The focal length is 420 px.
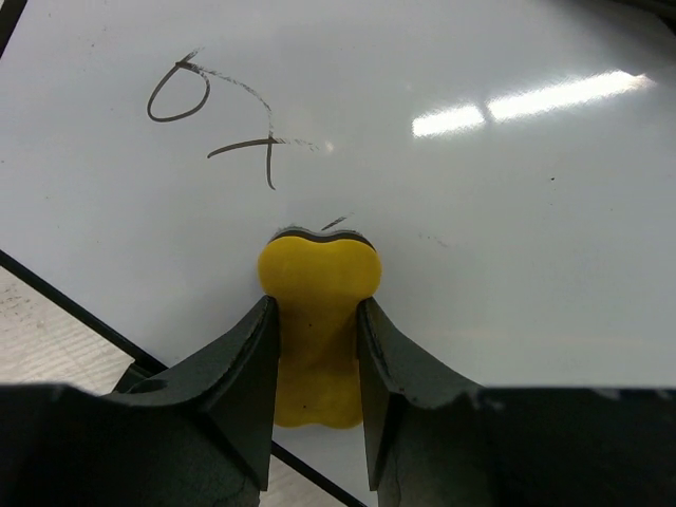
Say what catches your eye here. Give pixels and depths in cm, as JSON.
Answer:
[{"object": "yellow eraser", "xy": [319, 277], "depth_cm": 13.7}]

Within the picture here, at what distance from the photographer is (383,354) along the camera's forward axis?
93mm

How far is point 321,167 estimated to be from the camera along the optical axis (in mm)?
141

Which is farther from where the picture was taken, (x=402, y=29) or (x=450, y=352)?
(x=450, y=352)

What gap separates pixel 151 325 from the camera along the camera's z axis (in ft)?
0.55

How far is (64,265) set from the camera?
0.16 metres

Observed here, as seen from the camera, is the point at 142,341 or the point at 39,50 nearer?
the point at 39,50

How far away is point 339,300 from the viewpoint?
0.455 ft

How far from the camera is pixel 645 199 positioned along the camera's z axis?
0.448ft

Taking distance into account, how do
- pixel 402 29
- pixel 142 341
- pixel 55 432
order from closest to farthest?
1. pixel 55 432
2. pixel 402 29
3. pixel 142 341

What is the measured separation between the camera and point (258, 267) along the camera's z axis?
139 mm

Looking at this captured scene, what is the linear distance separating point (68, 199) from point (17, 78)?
0.04 m

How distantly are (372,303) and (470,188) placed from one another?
51 millimetres

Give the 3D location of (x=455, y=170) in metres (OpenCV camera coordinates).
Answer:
(0.040, -0.029, 0.138)

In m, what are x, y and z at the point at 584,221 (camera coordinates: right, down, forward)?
(0.085, -0.013, 0.140)

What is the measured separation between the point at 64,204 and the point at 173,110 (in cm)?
5.6

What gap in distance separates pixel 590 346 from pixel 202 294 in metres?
0.15

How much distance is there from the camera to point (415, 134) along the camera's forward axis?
136 millimetres
